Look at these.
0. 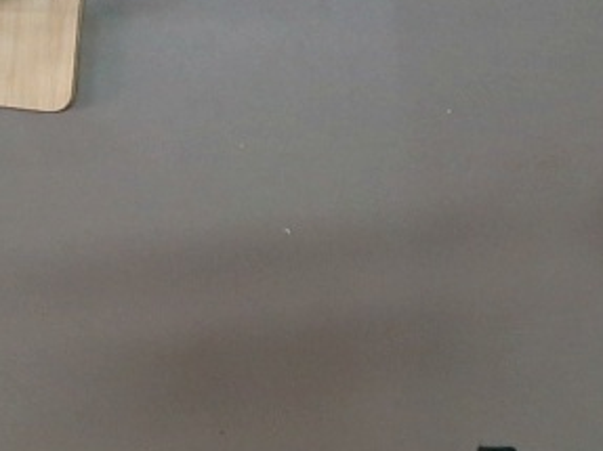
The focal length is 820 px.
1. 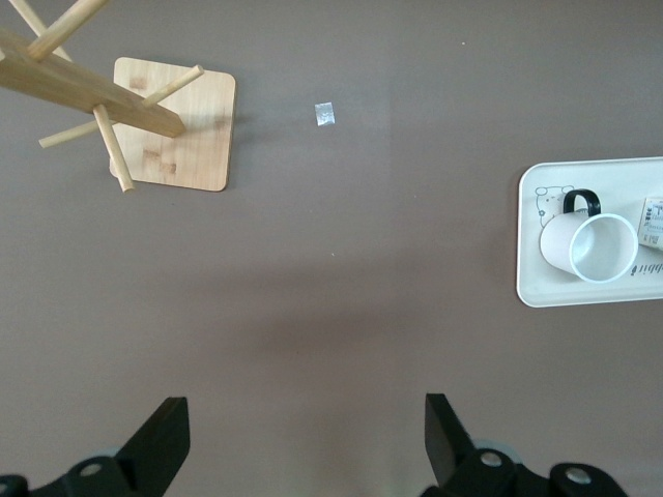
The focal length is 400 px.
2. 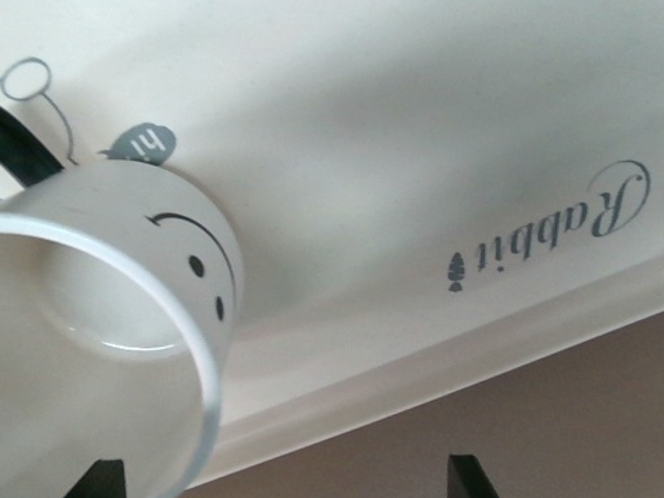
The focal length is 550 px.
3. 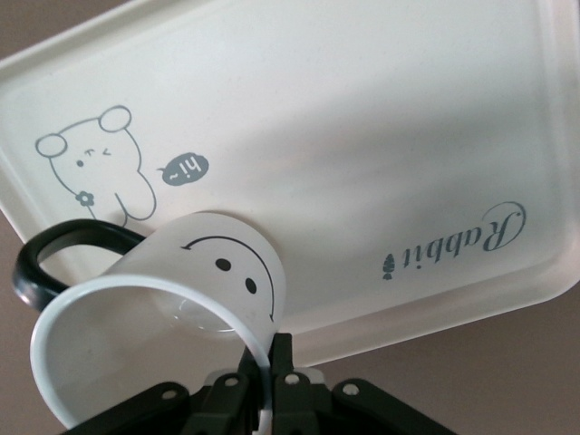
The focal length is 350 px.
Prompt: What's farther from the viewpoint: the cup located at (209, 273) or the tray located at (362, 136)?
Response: The tray

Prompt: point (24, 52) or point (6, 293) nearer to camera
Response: Point (24, 52)

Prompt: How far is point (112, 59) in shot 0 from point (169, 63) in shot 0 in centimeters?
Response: ~4.1 cm

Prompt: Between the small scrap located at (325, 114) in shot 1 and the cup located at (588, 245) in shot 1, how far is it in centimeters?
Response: ~44.7 cm

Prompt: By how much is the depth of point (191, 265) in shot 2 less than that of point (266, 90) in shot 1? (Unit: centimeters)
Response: 40.3 cm

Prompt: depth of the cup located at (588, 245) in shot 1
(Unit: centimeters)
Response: ~61.4 cm

